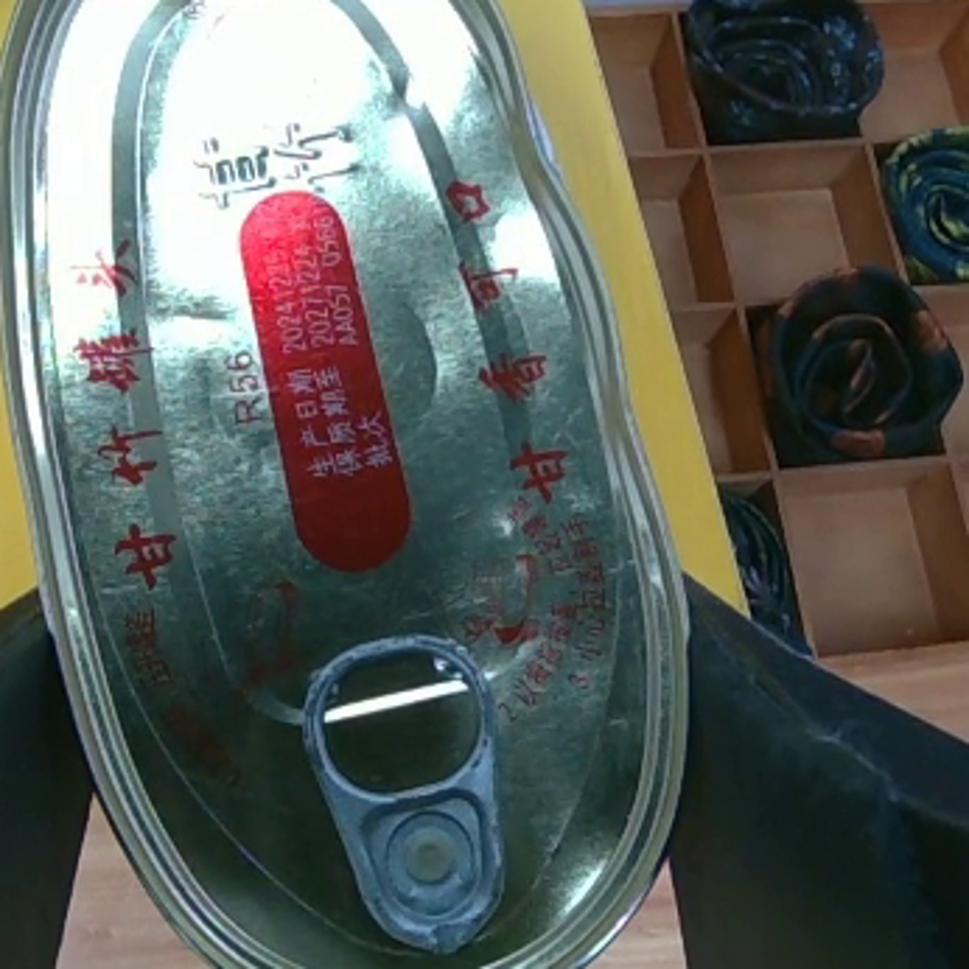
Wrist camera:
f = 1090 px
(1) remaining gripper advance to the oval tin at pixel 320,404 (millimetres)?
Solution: 6 mm
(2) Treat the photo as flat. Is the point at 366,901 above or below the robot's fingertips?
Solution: below
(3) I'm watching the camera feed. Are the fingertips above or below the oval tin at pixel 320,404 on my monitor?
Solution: below
